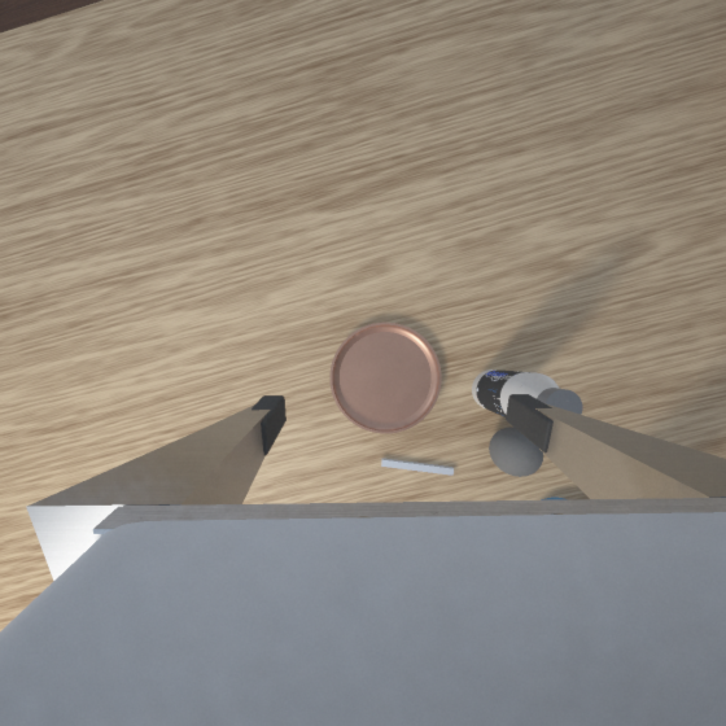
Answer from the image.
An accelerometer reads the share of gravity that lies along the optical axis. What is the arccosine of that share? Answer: 2 degrees
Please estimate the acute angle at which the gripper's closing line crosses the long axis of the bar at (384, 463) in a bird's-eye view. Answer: 7 degrees
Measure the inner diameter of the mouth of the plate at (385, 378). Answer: 13.7 cm
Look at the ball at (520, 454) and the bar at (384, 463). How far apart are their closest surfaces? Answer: 4.8 cm
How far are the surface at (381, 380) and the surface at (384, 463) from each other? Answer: 10.9 cm
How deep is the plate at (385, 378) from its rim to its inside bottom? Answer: 0.8 cm
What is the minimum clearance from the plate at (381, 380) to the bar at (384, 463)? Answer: 3.6 cm
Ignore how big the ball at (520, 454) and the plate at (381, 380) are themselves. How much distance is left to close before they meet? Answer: 7.9 cm
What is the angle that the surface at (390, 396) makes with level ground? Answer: 0 degrees
